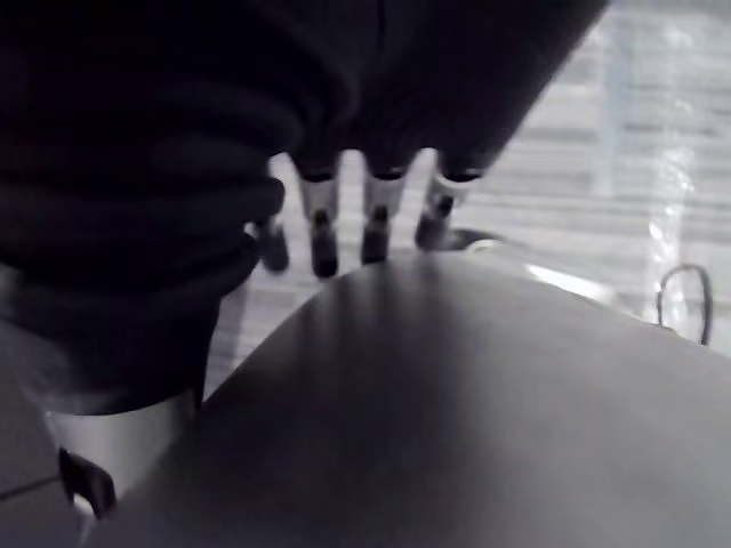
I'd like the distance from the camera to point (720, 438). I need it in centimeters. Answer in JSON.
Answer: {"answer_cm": 4.3}
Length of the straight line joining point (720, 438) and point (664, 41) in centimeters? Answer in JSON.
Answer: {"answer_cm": 78.1}
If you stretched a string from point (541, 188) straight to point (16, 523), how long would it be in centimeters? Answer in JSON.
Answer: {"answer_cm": 70.6}
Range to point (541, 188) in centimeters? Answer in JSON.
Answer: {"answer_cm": 53.7}
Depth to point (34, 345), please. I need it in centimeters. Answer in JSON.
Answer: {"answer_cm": 4.8}
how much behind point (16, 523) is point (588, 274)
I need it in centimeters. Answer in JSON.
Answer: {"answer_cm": 23.8}
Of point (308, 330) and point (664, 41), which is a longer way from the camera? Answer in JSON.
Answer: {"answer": "point (664, 41)"}
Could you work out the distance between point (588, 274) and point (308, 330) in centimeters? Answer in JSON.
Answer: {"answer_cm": 55.8}
